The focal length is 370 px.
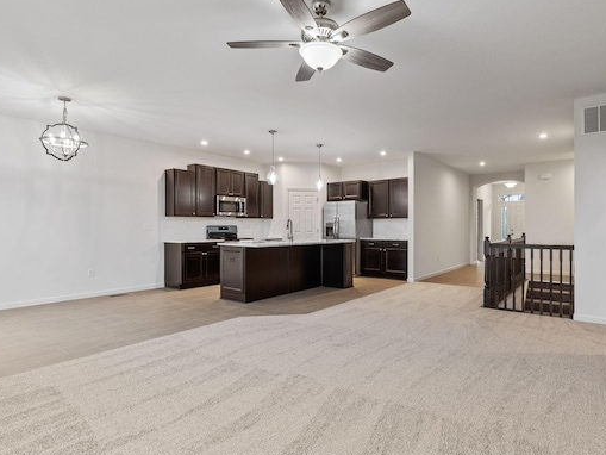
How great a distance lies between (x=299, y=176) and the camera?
909cm

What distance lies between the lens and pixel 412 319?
4476 millimetres

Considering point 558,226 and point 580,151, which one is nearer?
point 580,151

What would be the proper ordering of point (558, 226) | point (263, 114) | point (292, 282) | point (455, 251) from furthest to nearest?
point (455, 251) > point (558, 226) > point (292, 282) > point (263, 114)

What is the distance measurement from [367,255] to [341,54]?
6425mm

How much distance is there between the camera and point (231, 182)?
794cm

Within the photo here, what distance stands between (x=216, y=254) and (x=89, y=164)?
2.60 meters

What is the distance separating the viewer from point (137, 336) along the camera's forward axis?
3969mm

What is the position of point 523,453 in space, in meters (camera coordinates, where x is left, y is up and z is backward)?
(-1.10, -1.13, -1.78)

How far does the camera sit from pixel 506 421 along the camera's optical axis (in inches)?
82.1

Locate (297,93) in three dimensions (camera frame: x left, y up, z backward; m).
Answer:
(0.06, 1.59, -4.42)

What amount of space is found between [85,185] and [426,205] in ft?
21.7

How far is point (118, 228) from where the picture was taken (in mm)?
6615

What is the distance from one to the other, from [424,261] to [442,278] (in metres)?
0.57

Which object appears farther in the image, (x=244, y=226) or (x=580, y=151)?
(x=244, y=226)

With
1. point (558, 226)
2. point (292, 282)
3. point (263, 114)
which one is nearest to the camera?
point (263, 114)

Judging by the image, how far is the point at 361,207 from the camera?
8906 millimetres

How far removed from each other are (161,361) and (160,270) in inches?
167

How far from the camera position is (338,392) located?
8.28ft

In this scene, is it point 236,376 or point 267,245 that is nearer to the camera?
point 236,376

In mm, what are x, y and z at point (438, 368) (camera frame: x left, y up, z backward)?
(-1091, -1132, -2909)

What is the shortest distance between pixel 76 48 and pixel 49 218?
3.37 meters

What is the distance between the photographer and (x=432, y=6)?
8.58 feet
